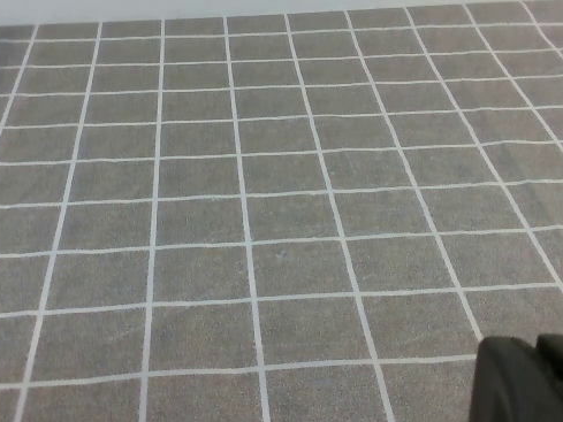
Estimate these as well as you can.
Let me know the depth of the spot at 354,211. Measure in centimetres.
The spot at 354,211 sits about 40.0 cm away.
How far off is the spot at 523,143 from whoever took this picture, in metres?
Depth: 0.459 m.
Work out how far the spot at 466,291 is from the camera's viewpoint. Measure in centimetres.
It's about 35.4 cm away.
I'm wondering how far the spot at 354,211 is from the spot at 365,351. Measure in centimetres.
The distance is about 10.2 cm.
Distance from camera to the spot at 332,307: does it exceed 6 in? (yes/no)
yes
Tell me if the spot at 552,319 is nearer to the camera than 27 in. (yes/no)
yes
